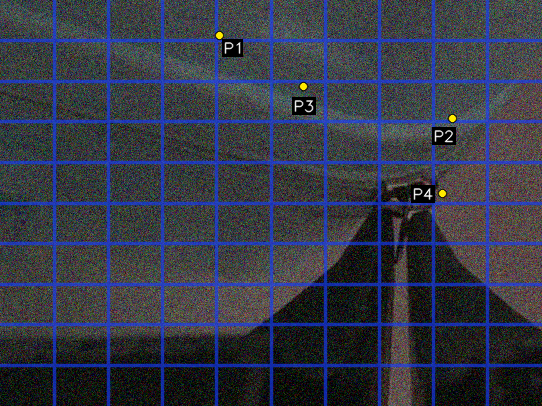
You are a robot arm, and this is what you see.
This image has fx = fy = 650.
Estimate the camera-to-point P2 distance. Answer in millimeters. 111
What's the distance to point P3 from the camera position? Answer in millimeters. 105
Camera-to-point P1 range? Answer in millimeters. 98
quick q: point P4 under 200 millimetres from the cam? No.
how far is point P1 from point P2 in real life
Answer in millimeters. 42
